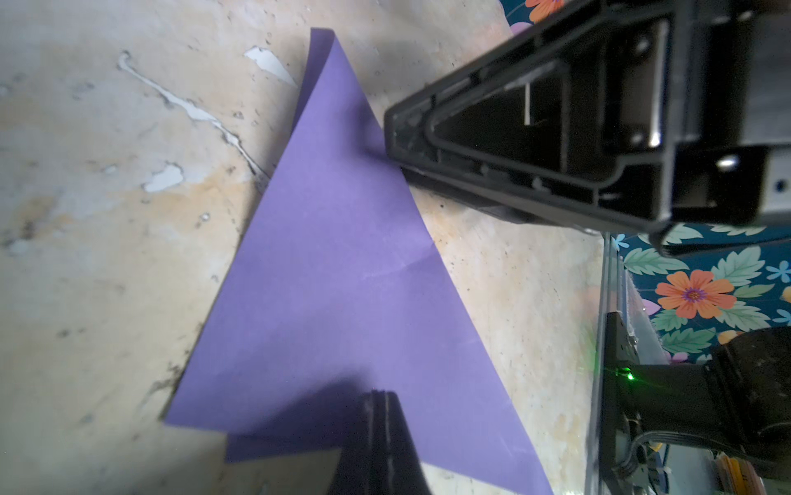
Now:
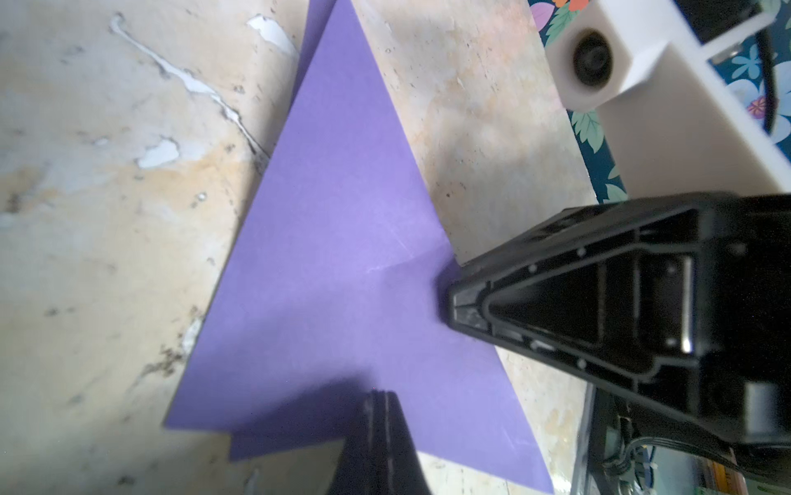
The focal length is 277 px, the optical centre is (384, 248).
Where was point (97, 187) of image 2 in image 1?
[106, 211]
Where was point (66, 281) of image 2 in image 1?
[77, 303]
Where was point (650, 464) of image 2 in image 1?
[664, 469]
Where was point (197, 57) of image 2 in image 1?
[199, 87]
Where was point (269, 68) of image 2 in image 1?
[266, 94]
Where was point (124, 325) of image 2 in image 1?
[132, 344]
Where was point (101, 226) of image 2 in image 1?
[110, 248]
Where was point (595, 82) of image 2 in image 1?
moved
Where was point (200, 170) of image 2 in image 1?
[204, 192]
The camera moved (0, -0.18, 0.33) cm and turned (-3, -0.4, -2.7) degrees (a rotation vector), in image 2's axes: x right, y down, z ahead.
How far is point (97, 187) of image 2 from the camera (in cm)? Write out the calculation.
Same point in image 1: (106, 211)
Lens distortion: small
Corrected for the turn = (106, 211) rotated by (3, 0.4, 2.7) degrees = (110, 183)
Disparity in x = 110 - 97 = 13 px
Pixels from centre = 110 - 384 = -274 px
Depth = (focal length · move right - pixels from centre · move ahead) / disparity = (277 · 0 - (-274) · 0.33) / 13 = (0 - (-90.42)) / 13 = 90.42 / 13 = 7.0 cm
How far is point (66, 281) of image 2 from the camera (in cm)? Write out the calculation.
Same point in image 1: (77, 303)
Lens distortion: small
Corrected for the turn = (77, 303) rotated by (3, 0.4, 2.7) degrees = (82, 274)
Disparity in x = 82 - 66 = 16 px
Pixels from centre = 82 - 384 = -302 px
Depth = (focal length · move right - pixels from centre · move ahead) / disparity = (277 · 0 - (-302) · 0.33) / 16 = (0 - (-99.66)) / 16 = 99.66 / 16 = 6.2 cm
